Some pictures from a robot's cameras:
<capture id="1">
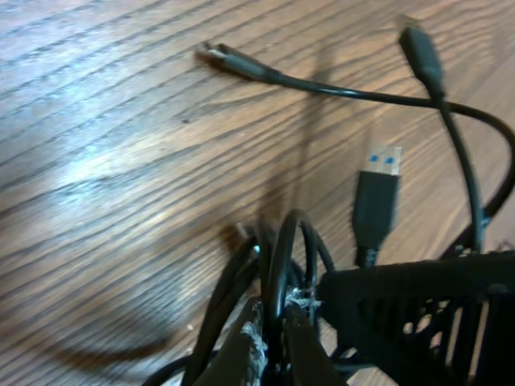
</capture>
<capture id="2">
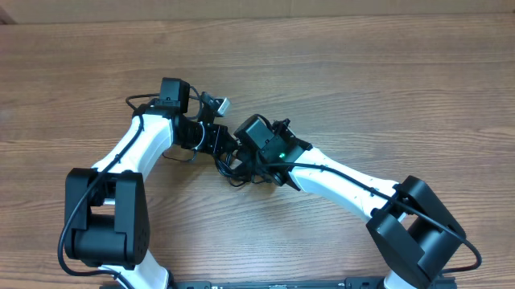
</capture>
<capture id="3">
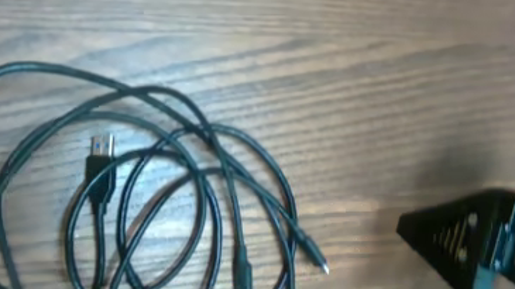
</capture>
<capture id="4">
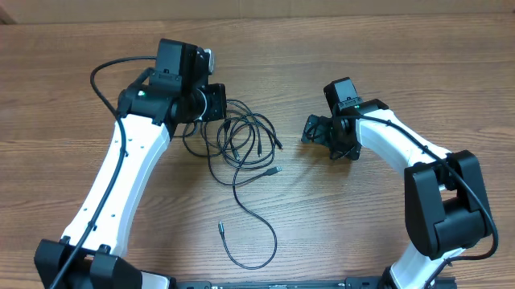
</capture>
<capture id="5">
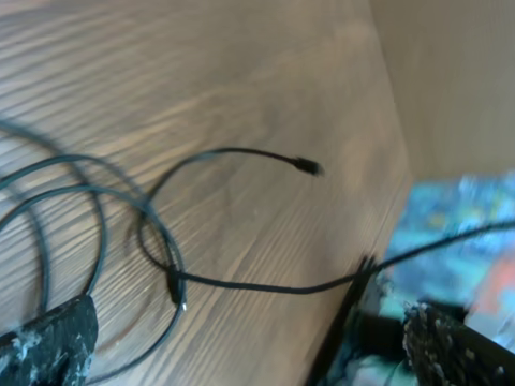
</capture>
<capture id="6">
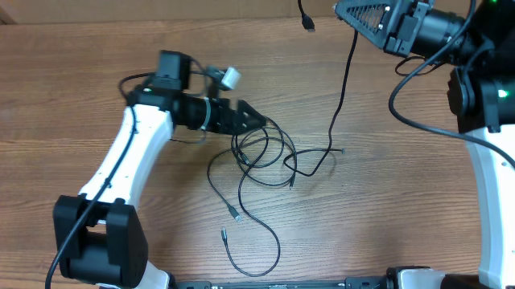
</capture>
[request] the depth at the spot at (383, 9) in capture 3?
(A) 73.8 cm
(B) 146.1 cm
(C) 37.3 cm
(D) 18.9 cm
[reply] C
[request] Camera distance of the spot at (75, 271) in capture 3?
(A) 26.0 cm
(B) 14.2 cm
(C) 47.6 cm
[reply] A
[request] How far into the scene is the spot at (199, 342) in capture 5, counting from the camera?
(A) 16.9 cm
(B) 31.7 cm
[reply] B
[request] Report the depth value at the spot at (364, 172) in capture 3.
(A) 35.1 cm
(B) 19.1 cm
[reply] A
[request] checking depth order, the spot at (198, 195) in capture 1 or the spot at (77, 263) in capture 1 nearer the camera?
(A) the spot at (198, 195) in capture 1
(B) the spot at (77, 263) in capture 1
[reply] B
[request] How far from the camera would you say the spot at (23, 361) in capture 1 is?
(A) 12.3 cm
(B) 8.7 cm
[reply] A
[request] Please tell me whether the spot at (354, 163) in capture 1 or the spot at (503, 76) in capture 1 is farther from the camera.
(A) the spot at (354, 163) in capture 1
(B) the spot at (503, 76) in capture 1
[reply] B
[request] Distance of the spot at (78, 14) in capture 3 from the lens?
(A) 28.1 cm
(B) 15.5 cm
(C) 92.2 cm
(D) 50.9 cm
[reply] A
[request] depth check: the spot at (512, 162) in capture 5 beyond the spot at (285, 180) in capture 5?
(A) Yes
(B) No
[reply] A
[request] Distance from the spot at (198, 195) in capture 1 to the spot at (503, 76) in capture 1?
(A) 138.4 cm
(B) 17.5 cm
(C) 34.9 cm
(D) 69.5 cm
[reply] C
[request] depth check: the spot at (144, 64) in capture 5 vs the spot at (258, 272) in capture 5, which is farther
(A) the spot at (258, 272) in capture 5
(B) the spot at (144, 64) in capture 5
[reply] A
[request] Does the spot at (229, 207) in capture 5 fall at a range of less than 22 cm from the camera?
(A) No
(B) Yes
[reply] A
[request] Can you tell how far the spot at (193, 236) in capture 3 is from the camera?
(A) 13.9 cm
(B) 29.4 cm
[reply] B
